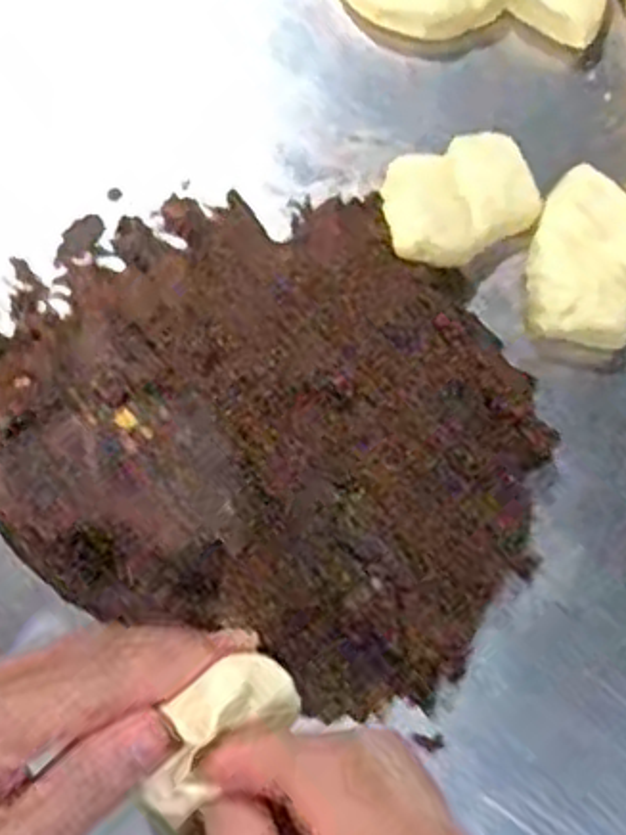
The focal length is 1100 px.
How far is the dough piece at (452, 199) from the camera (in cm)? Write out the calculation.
Edge pixels: (388, 230), (534, 179)
Real size ≈ 8.5 cm
Apparent size = √((534 - 388)² + (230 - 179)²) = 155 px
Depth = focal length × real size / apparent size = 1100 × 8.5 / 155 = 60.3 cm
